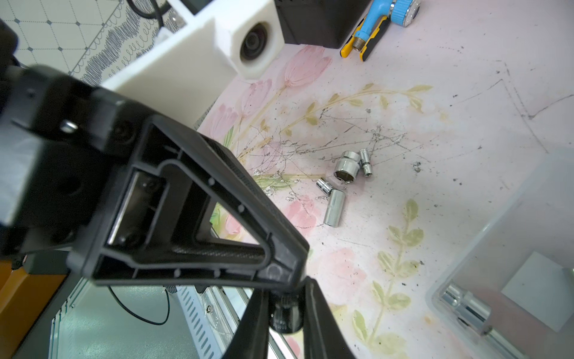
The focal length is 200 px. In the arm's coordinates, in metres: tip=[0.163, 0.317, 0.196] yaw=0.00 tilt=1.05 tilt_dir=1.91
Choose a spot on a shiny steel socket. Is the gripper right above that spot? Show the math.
Shiny steel socket: pixel (333, 212)
Spot straight below the gripper: (285, 290)
Offset right in the picture ≈ -0.021 m (measured parallel to the ground, though from here the point appears right of the landing spot)
Offset up in the picture ≈ 0.088 m
Picture right, in the arm's axes = (cos(yaw), sin(yaw)) = (cos(0.00), sin(0.00)) = (1.000, 0.000)
Picture up, in the arm's axes = (-sin(yaw), cos(yaw)) = (0.000, 1.000)
Move = offset right · picture right + offset up · picture up = -0.021 · (1.000, 0.000) + 0.088 · (0.000, 1.000) = (-0.021, 0.088) m
Goal = tip + move = (0.163, 0.317) + (-0.021, 0.088) = (0.142, 0.405) m
Distance to move = √((-0.021)² + 0.088²) = 0.090 m
Lined up (within 0.02 m)? 0.090 ≥ 0.02, so no
